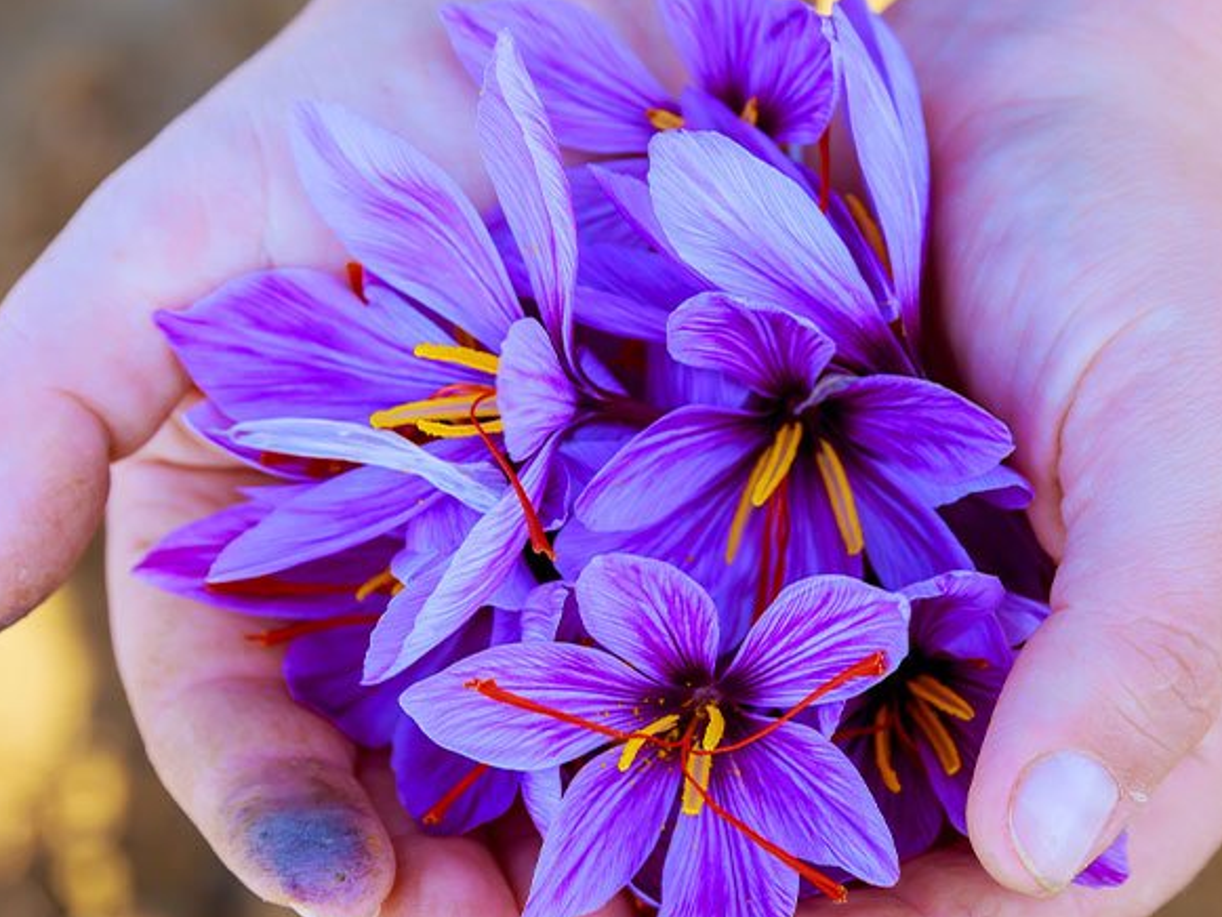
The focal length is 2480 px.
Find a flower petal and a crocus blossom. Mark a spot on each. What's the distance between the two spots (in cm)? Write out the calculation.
Flower petal: at (890, 167), depth ≈ 31.3 cm
Crocus blossom: at (684, 754), depth ≈ 29.9 cm
Difference across the image ≈ 7.7 cm
Depth difference = 31.3 - 29.9 = 1.4 cm
Total distance = √(difference across the image² + depth difference²) = √(7.7² + 1.4²) = 7.8 cm
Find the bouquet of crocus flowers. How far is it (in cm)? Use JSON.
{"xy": [629, 465], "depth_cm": 29.7}
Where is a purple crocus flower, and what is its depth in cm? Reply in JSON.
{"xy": [472, 339], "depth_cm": 32.8}
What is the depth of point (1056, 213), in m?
0.328
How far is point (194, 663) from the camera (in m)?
0.343
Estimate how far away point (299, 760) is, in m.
0.321
